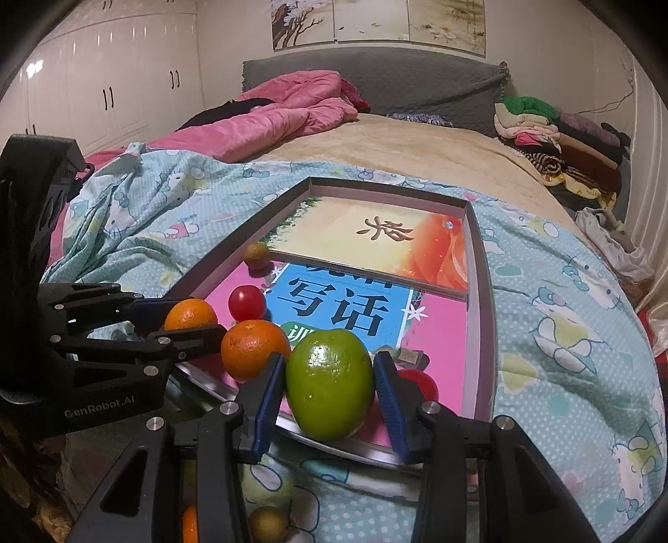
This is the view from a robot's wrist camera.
For the small yellow fruit at <256, 255>, the width is 2.4 centimeters.
Checking the blue cartoon quilt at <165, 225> against the small yellow fruit at <256, 255>, the one with less depth is the small yellow fruit.
